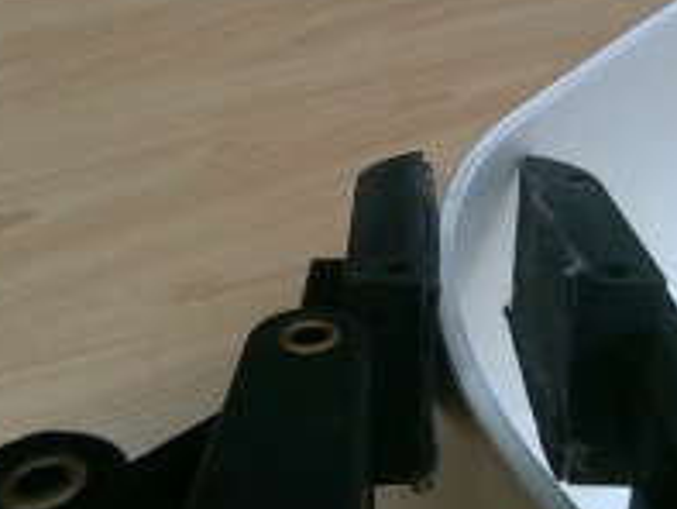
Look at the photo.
The distance between the camera and the spot at pixel (314, 239) comes out to 10.7 inches.
Measured from the camera, the closer of the spot at pixel (585, 459) and the spot at pixel (245, 245) is the spot at pixel (585, 459).
The spot at pixel (46, 397) lies at roughly 9.0 inches from the camera.
From the camera's viewpoint, the closer of the spot at pixel (558, 104) and the spot at pixel (424, 459) is the spot at pixel (424, 459).
The picture puts the spot at pixel (599, 128) at a depth of 6.3 inches.
A string stretched from the spot at pixel (245, 245) to the spot at pixel (314, 239) would measure 1.0 inches.
The distance separating the spot at pixel (585, 459) and the spot at pixel (599, 128) is roughly 3.9 inches.
